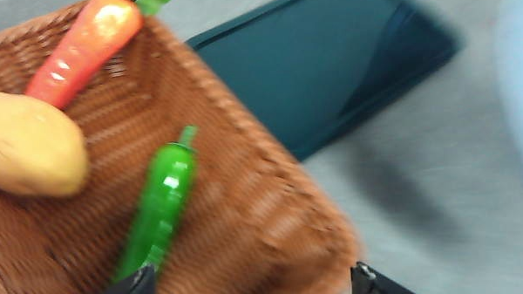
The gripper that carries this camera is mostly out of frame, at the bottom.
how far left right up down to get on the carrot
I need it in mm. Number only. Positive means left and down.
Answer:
(133, -74)
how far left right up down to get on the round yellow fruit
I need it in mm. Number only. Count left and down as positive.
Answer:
(152, -7)
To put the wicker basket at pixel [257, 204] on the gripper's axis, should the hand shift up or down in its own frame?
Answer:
down
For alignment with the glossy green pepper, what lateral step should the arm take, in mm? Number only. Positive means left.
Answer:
68
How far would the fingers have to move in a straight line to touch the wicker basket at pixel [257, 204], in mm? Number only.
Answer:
175
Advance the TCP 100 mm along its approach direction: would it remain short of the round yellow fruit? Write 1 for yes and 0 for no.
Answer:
1
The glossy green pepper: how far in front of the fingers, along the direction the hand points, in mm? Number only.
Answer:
147
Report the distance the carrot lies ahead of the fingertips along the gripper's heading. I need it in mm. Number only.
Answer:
224
